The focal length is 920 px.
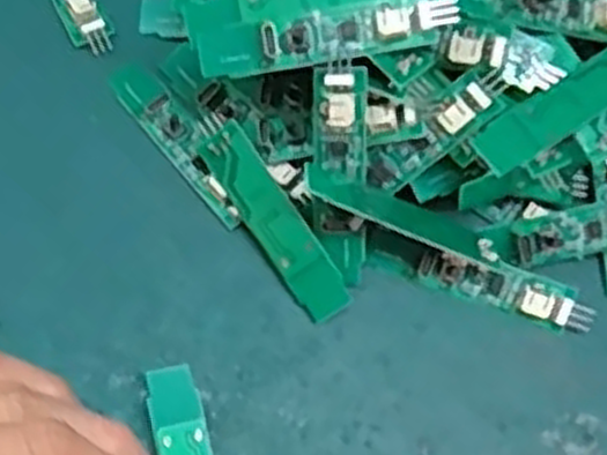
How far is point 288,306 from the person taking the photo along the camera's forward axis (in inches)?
10.79

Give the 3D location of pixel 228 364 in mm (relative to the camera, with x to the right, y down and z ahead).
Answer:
(-23, 40, 267)

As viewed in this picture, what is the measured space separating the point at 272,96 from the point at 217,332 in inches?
2.89

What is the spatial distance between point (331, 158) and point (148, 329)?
0.072 metres

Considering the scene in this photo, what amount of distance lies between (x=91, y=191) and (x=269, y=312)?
0.216ft

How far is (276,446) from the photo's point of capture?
26.2cm

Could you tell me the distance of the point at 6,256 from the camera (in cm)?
26.7

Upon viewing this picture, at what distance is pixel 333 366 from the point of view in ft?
0.891

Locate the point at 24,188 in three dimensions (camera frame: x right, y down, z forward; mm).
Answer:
(-87, -12, 276)

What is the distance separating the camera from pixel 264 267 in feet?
0.907

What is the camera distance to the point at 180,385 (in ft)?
0.822

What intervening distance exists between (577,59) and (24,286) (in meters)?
0.170

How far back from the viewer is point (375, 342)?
0.275m

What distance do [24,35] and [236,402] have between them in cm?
13.5

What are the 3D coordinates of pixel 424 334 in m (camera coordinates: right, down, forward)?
(0.034, 0.031, 0.279)

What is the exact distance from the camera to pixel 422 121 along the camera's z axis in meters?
0.267

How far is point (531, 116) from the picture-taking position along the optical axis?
0.866ft
